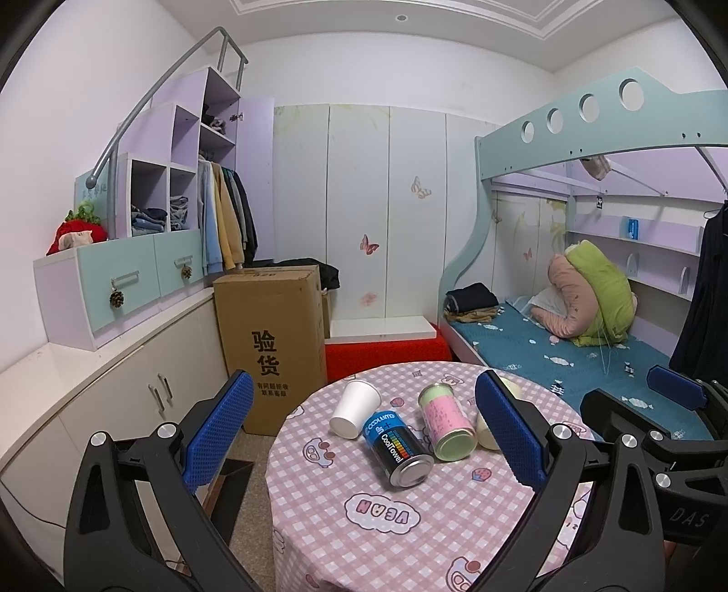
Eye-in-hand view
**Quick check: how far is the tall cardboard box at (272,345) from the red bench at (387,355)?**
0.68 m

**Say the depth of the white paper cup at (355,408).**
0.43 m

**Give me the range from the camera to the red bench at (387,355).**
1.56 m

**Nearer to camera: the tall cardboard box at (272,345), or point (309,230)?**
the tall cardboard box at (272,345)

**What is the depth value of point (486,68)?**
1.53 m

**Checking: how far is point (554,238) from my camera right now?**
1.87 m

**depth from camera for point (370,118)**
1.60 m

